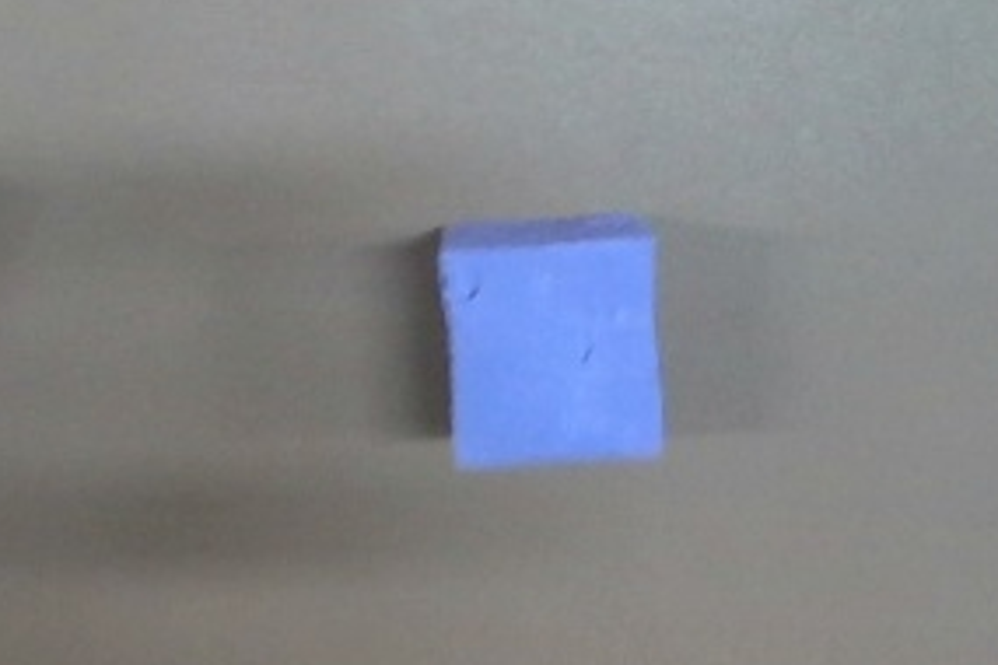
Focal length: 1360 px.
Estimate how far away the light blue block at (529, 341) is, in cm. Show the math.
True size ≈ 5.5 cm
Edges: (454, 346), (654, 335)
Apparent size = sqrt((654 - 454)^2 + (346 - 335)^2) = 200 px
Depth = focal length * true size / apparent size = 1360 * 5.5 / 200 = 37.4 cm
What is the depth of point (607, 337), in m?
0.376
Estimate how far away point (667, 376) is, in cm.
43.6
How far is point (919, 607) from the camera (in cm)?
45.6
